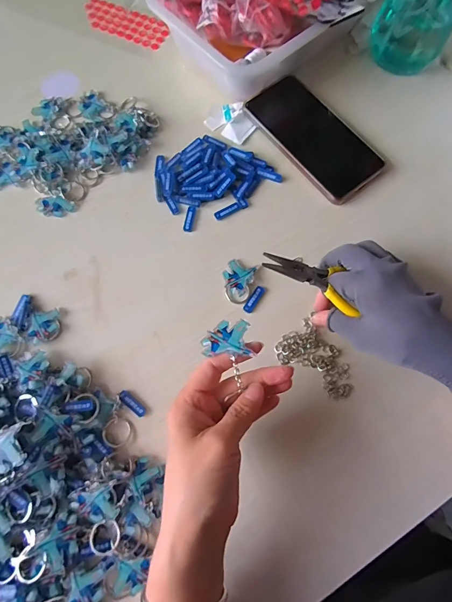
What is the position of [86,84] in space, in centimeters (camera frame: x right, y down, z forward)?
(-17.7, -27.5, 43.7)

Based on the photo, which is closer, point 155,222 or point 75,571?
point 75,571

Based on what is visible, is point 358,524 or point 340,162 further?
point 340,162

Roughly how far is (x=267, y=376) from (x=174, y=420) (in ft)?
0.251

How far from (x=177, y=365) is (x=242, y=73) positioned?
31.2 centimetres

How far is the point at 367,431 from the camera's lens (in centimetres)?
31.1

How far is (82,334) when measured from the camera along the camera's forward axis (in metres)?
0.337

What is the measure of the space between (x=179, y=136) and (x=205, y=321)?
0.227m

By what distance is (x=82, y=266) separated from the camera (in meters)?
0.360

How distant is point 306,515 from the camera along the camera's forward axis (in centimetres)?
28.8

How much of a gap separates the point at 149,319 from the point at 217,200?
0.149 metres

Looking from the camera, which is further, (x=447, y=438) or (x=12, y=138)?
(x=12, y=138)

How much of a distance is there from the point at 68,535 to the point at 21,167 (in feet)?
1.188

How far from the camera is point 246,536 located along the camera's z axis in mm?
281

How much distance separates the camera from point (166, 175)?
1.246ft

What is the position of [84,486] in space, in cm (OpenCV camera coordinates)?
(-11.6, 15.2, 28.2)

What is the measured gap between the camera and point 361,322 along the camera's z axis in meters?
0.287

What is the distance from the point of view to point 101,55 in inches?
17.76

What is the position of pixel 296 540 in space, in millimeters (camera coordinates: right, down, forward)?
(58, 196, 282)

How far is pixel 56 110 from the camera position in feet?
1.349

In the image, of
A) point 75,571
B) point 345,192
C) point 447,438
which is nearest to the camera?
point 75,571

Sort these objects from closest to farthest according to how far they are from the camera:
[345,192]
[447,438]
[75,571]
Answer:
1. [75,571]
2. [447,438]
3. [345,192]

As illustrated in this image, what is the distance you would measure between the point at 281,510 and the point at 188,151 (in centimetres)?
37.2
